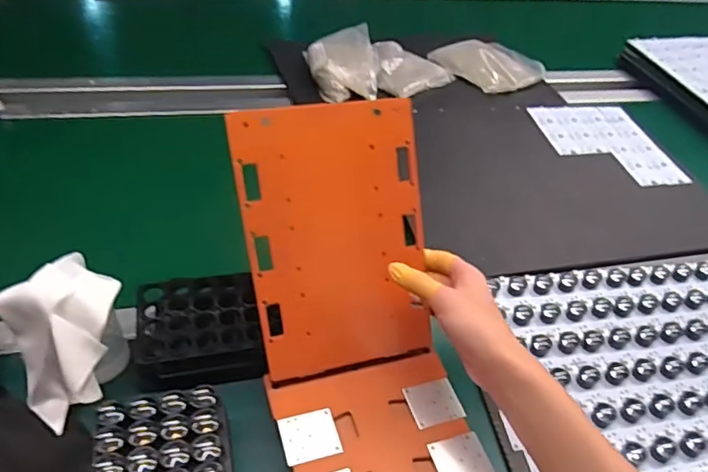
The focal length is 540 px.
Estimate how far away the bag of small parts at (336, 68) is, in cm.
94.6
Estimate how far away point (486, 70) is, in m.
1.017
